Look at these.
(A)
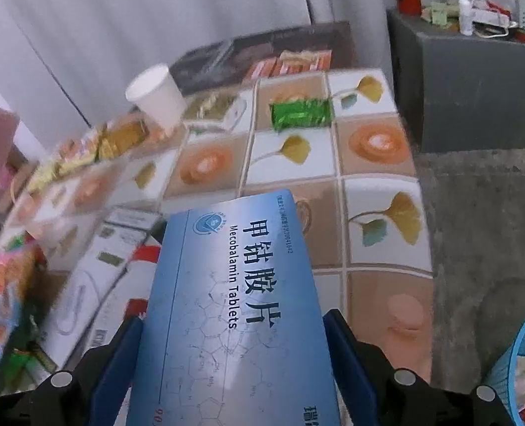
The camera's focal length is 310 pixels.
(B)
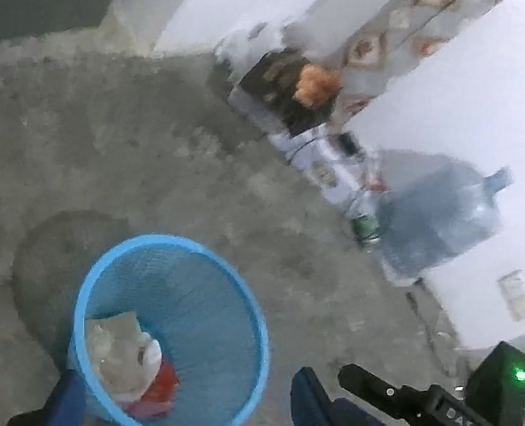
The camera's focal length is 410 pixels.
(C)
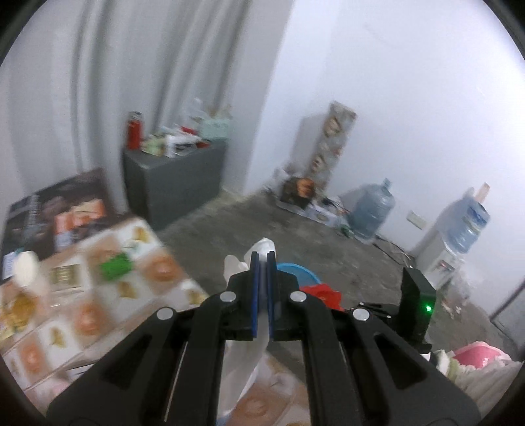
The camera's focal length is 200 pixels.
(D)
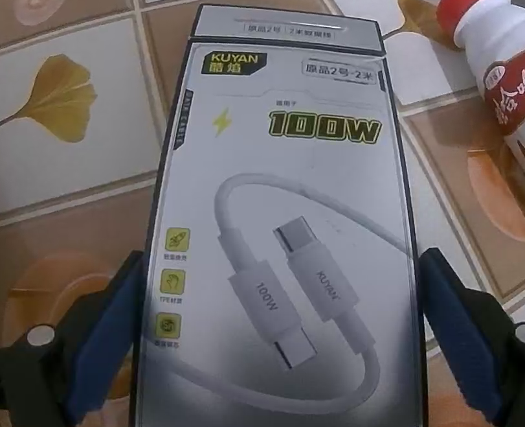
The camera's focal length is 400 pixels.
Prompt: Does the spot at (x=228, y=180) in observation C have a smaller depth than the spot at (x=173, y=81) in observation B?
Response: no

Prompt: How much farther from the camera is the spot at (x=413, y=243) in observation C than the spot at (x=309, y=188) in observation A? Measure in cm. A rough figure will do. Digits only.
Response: 105

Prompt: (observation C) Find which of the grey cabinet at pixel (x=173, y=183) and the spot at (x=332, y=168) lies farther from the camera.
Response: spot at (x=332, y=168)

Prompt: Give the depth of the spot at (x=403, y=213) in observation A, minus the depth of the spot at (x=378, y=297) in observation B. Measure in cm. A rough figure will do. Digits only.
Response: -89

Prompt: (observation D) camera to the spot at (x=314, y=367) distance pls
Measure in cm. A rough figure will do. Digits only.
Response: 10

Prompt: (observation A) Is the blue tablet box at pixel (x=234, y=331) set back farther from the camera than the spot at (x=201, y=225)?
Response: no

